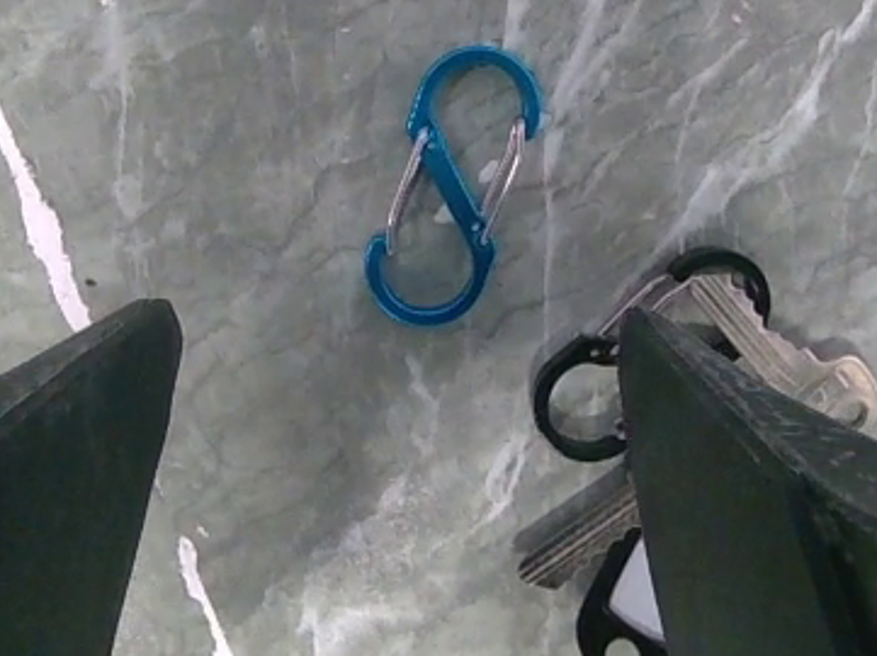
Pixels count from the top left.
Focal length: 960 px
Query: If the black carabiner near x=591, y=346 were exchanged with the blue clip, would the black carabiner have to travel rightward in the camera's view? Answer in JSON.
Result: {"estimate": "no"}
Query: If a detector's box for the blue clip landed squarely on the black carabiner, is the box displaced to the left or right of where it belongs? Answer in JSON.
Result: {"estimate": "right"}
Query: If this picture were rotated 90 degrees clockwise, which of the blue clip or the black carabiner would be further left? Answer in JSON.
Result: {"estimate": "the black carabiner"}
